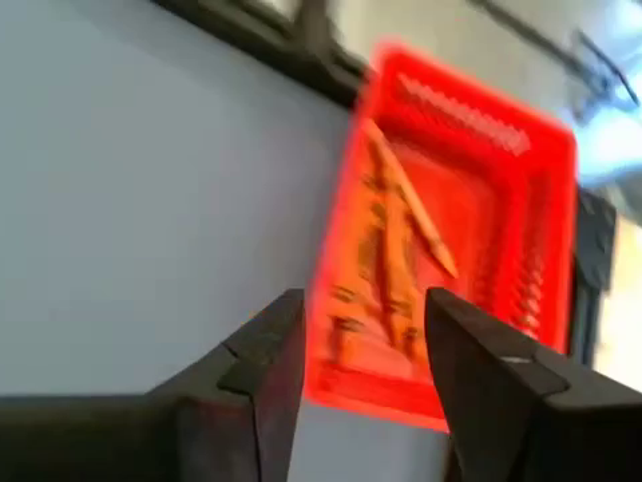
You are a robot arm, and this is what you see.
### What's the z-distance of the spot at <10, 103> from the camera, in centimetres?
18.4 centimetres

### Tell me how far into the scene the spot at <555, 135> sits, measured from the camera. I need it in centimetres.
21.7 centimetres

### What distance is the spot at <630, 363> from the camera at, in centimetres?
28.6 centimetres

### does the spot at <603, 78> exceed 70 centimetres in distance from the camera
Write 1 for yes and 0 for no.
1

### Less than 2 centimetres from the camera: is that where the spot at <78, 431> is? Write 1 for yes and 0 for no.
0

